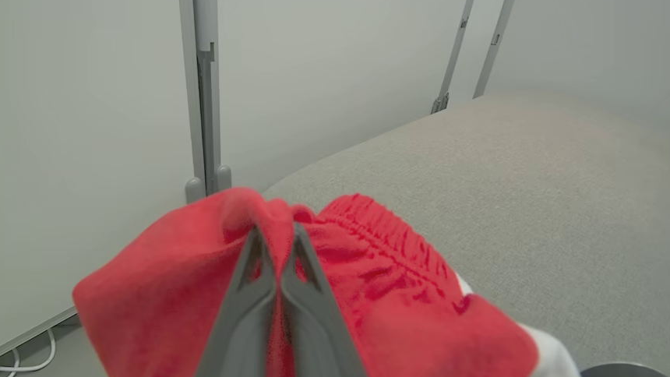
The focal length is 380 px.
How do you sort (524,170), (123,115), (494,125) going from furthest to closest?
(494,125)
(524,170)
(123,115)

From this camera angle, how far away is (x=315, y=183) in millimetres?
586

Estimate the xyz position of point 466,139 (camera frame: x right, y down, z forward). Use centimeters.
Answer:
(24.5, -9.2, 75.0)

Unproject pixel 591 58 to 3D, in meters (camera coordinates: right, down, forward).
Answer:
(0.761, -0.388, 1.212)

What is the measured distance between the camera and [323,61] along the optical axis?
0.936 metres

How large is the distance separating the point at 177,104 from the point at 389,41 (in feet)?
2.243

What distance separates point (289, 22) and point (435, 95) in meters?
0.863

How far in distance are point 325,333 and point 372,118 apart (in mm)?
1203

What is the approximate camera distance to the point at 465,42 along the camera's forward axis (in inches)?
58.20

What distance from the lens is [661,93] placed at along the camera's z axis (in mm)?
1115

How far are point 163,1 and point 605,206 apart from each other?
73.6 cm

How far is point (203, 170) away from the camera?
2.561ft

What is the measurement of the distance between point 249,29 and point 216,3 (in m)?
0.089

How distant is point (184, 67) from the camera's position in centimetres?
65.0

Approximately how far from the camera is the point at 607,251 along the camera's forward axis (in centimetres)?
49.9

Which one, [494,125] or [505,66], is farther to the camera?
[505,66]

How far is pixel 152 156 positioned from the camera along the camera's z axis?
0.663 metres

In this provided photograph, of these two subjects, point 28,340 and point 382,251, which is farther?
point 28,340

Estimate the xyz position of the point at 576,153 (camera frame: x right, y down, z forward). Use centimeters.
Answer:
(44.1, -6.4, 74.2)

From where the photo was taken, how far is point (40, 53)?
1.516 feet

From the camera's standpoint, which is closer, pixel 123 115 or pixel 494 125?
pixel 123 115

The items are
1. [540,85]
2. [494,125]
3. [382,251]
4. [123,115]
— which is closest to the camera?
[382,251]

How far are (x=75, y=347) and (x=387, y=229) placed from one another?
0.785 meters
